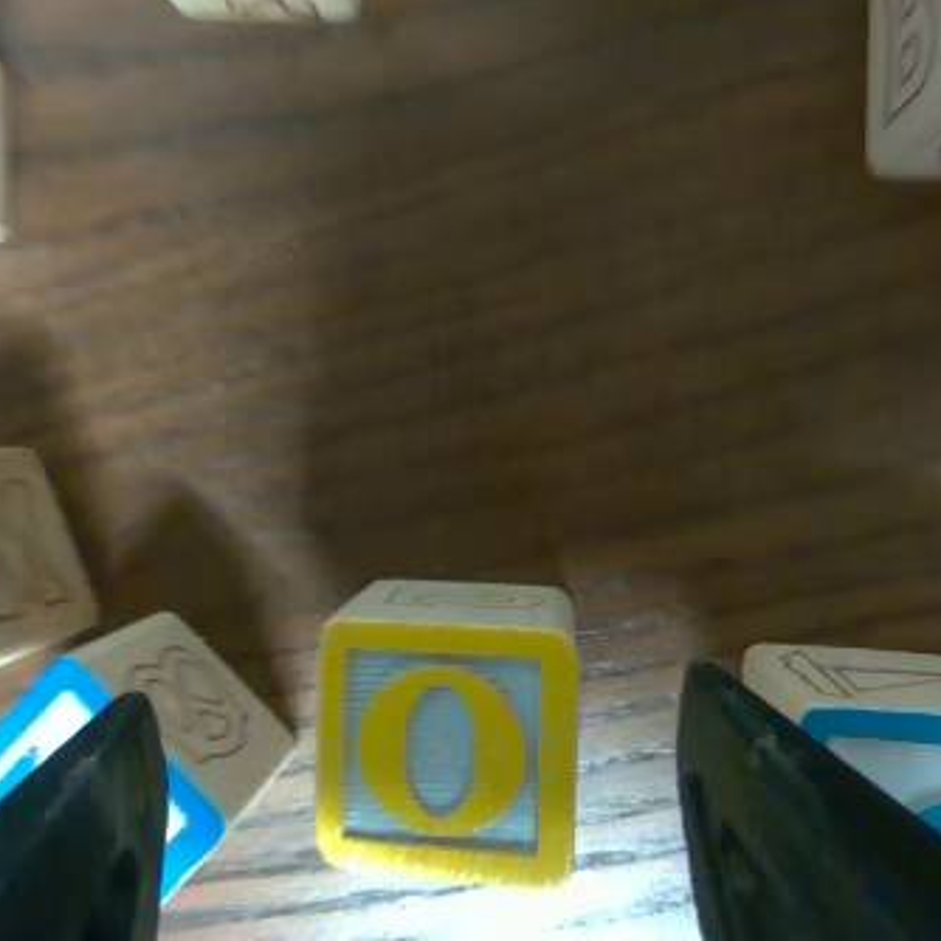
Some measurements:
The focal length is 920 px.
### Estimate the width of the yellow block at pixel (440, 846): is it above 19 mm?
Yep

### In the image, should the yellow block at pixel (440, 846) move up or down to reach the yellow-faced wooden cube at pixel (452, 671)?
up

